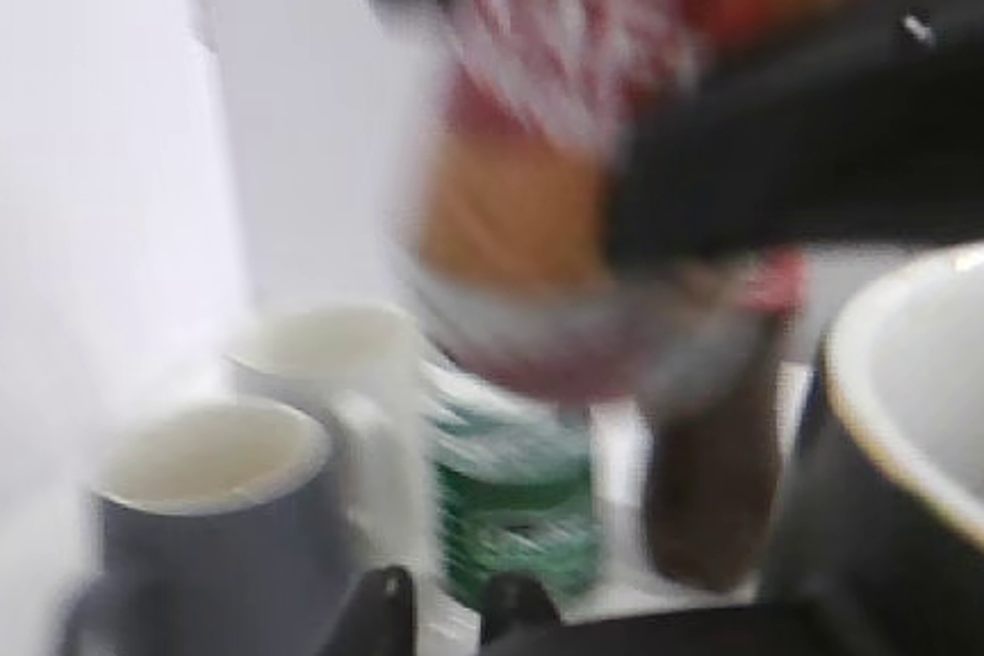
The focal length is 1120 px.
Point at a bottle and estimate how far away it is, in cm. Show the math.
Location: (513, 456)
Edge pixels: (437, 488), (594, 474)
Span in pixels = √((594 − 437)² + (488 − 474)²) = 158 px
True span ≈ 5.2 cm
Distance = focal length × true span ÷ span in pixels = 1120 × 5.2 ÷ 158 = 36.9 cm
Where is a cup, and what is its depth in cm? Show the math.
Location: (228, 570)
Edge pixels: (80, 590), (350, 545)
Span in pixels = √((350 − 80)² + (590 − 545)²) = 274 px
True span ≈ 9.3 cm
Distance = focal length × true span ÷ span in pixels = 1120 × 9.3 ÷ 274 = 38.0 cm
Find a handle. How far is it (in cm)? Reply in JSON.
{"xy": [92, 618], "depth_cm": 33.2}
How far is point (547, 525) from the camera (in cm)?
36.9
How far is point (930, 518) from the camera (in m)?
0.066
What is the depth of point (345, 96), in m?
0.667
